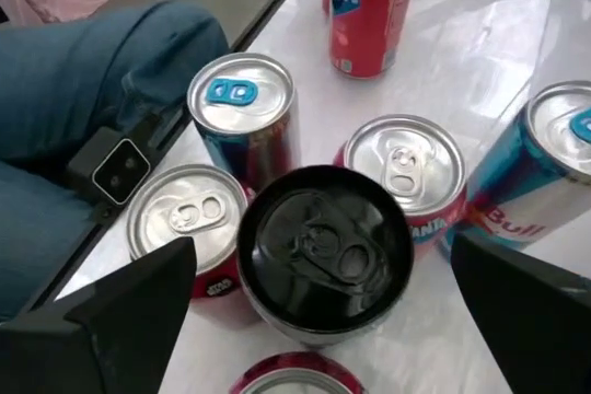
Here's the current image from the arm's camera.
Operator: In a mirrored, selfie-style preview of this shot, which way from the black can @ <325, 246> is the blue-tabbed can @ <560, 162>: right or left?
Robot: Left
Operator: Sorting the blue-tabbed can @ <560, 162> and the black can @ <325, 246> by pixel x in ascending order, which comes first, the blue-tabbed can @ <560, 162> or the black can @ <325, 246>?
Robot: The black can
